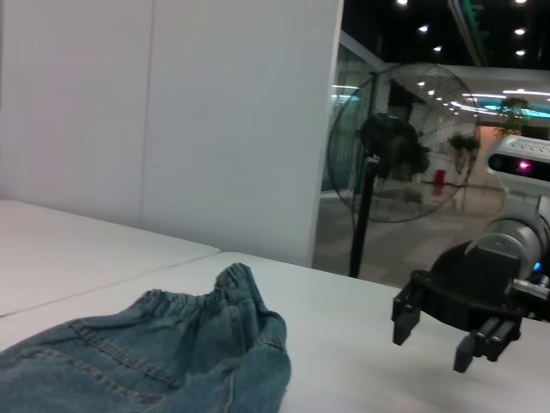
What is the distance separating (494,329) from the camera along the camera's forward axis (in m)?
0.426

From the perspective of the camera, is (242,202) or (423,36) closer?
(242,202)

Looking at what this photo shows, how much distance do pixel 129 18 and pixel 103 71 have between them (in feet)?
0.396

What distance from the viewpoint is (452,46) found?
4.965m

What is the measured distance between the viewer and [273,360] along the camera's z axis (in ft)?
1.493

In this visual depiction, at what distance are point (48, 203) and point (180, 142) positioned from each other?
0.371 m

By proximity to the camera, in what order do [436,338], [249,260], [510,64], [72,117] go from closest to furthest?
[436,338]
[249,260]
[72,117]
[510,64]

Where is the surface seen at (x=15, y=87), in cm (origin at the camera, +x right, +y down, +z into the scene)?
(-56.1, -26.9, 116.8)

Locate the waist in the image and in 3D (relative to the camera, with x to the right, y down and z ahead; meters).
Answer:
[201,305], at (-0.069, 0.099, 0.537)

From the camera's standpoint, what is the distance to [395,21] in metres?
5.041

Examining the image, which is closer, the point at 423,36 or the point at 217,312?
the point at 217,312

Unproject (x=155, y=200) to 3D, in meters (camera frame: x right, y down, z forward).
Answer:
(-0.233, -0.018, 1.078)

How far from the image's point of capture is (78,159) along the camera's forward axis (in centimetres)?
113.7

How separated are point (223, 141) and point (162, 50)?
0.711ft

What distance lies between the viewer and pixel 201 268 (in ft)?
2.698

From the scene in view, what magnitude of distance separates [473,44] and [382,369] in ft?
16.425

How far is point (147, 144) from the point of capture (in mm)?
1068

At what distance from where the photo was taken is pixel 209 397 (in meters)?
0.414
